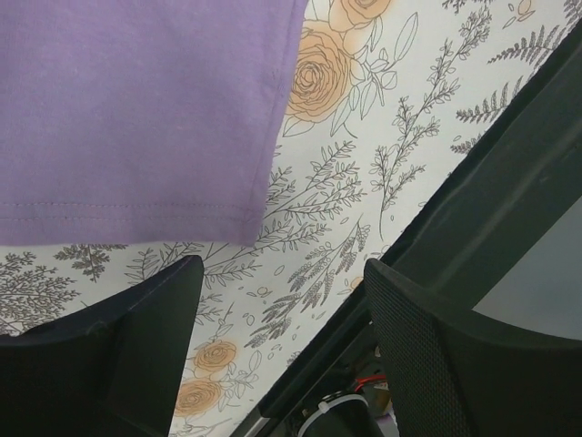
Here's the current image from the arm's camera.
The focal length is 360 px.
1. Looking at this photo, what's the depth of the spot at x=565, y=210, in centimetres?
28.2 cm from the camera.
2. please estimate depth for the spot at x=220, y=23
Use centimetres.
Looks like 13.2 cm.
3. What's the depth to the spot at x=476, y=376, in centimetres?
Somewhere near 6.1 cm.
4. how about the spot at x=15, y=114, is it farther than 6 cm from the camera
Yes.
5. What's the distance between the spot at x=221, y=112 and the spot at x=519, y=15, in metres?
Straight line: 0.157 m.
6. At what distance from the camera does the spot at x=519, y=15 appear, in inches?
About 6.9 in.
